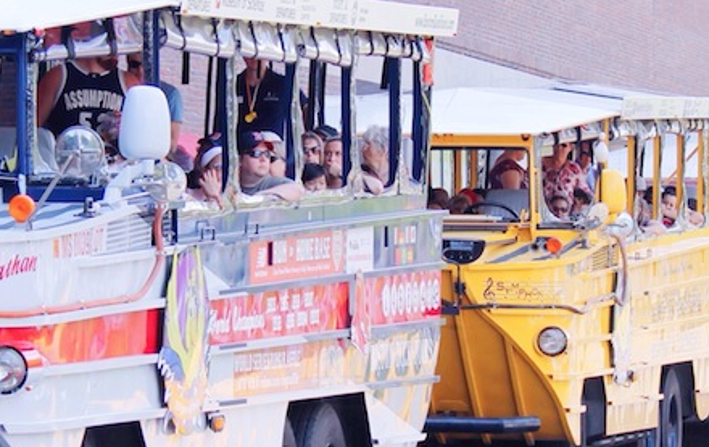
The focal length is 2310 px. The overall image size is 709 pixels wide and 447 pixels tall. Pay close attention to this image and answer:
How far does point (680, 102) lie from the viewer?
19.3 metres

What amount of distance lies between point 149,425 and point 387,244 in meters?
3.46

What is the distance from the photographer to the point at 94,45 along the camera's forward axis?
1096 centimetres

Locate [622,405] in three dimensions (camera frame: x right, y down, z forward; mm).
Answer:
(1977, 1343, 17110)

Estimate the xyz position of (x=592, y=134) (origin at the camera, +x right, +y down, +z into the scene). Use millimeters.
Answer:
(1815, -677, 17745)

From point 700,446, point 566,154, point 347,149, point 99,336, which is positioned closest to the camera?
point 99,336

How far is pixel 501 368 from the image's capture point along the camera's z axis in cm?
1575

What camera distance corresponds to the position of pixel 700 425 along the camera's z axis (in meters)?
25.7

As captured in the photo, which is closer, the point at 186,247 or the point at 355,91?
the point at 186,247

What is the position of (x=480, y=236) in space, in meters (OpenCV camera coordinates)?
(0.88, 0.09, 16.22)

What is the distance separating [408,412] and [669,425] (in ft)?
17.3

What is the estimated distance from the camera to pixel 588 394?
1676 centimetres

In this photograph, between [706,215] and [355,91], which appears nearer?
[355,91]

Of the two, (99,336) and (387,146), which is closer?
(99,336)

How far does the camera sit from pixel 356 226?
13.4 metres

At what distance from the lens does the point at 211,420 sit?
11.4 m

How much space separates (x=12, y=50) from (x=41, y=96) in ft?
1.21

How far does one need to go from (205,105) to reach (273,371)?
146 cm

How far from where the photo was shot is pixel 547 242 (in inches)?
625

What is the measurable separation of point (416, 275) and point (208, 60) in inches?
107

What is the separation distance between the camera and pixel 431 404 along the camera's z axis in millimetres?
16023

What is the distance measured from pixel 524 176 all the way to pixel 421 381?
8.05 ft

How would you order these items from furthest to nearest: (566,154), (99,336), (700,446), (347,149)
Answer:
(700,446) > (566,154) > (347,149) > (99,336)
